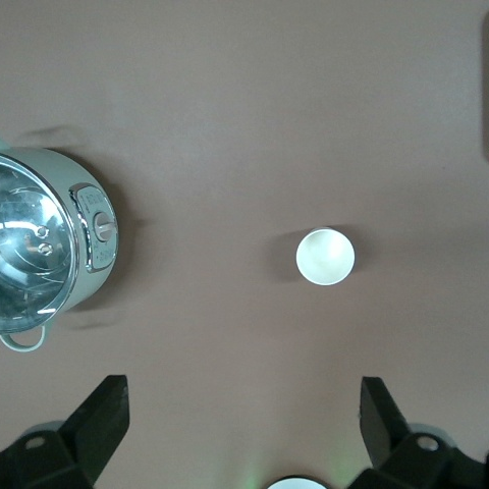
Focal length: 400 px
Prompt: How much up or down, in end-effector terms, separates the jaws' aim from the cup near (325,254)? (in inches)
Response: You need 0.8 inches up.

Prompt: Relative to my fingertips, how far to the side is the cup near (325,254)? (in inches)
Response: 3.5 inches right or so.

Prompt: What's the z-distance of the cup near (325,254) from the camera? (in inches)
Response: Around 21.6 inches.

